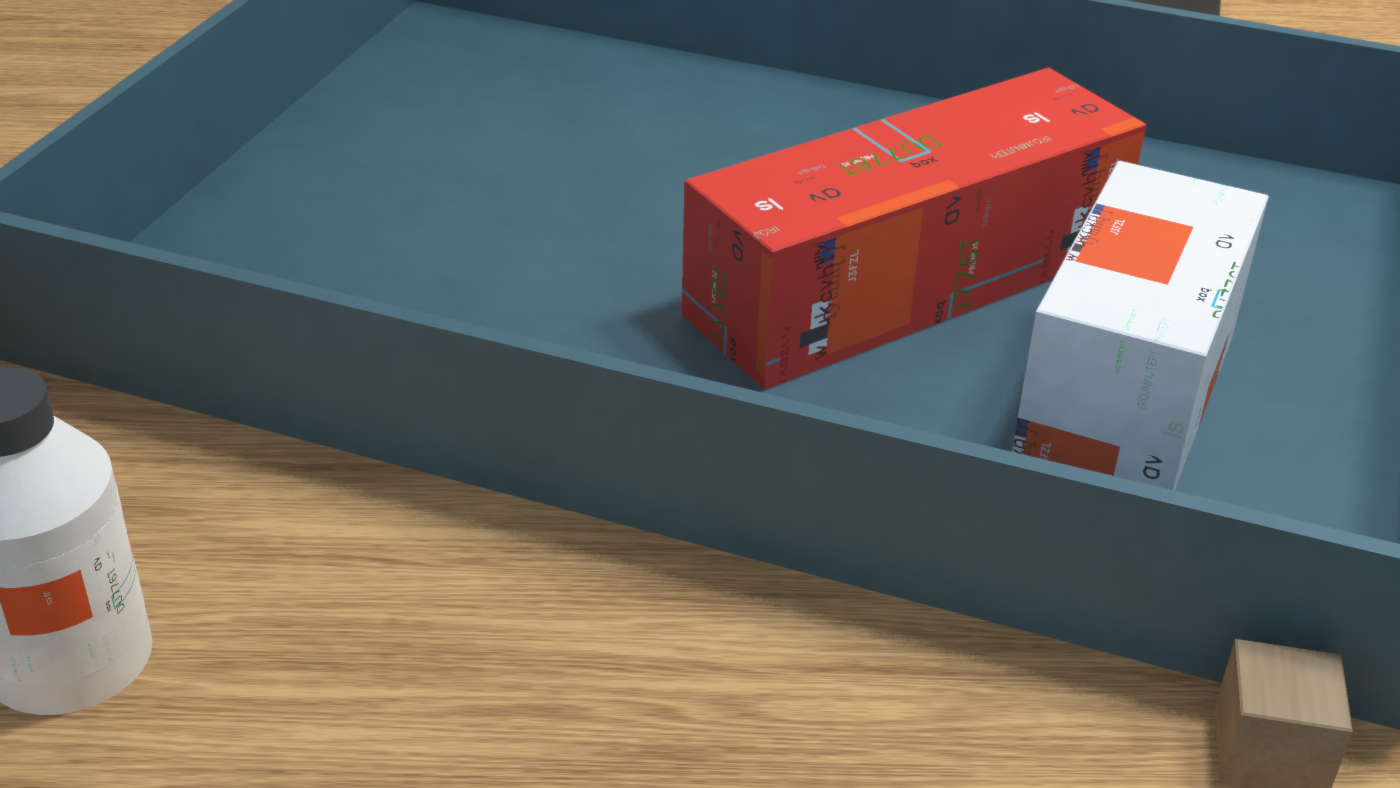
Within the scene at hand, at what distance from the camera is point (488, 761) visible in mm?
584

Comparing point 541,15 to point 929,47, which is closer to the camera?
point 929,47

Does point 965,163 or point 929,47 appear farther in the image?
point 929,47

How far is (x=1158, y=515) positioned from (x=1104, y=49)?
40.1 centimetres

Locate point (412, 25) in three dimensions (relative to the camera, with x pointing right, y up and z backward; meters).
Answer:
(-0.170, 0.218, -1.024)

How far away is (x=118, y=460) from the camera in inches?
27.76

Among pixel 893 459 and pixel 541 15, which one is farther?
pixel 541 15

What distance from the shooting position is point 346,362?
2.241 ft

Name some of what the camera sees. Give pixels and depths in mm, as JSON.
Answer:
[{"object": "box", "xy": [895, 222], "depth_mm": 737}]

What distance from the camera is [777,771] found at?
584 millimetres

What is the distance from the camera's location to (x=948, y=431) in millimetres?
728

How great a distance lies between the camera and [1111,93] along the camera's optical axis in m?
0.929

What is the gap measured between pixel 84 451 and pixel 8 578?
0.047 metres

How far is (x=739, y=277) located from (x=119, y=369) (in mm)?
266

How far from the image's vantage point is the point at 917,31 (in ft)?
3.109

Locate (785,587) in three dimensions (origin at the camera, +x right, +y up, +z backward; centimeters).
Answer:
(3.2, -7.3, -65.5)

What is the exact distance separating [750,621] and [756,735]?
5.5 centimetres

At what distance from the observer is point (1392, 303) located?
0.814 meters
